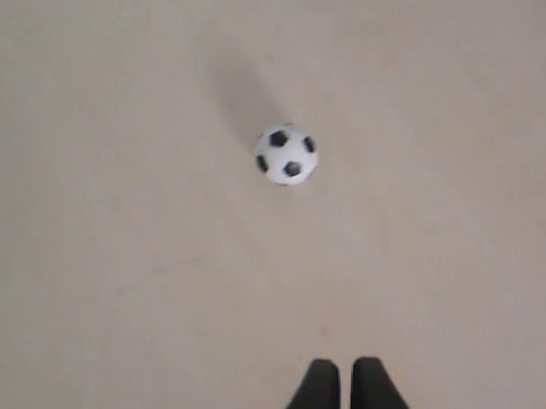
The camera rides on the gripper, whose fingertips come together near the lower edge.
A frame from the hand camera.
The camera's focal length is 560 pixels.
Question: Question for the scene: gripper goes 32 centimetres ahead in its facing direction — is the ball still beyond it?
(A) Yes
(B) No
Answer: (B) No

Question: gripper has to go left to reach the ball?
(A) No
(B) Yes
Answer: (B) Yes

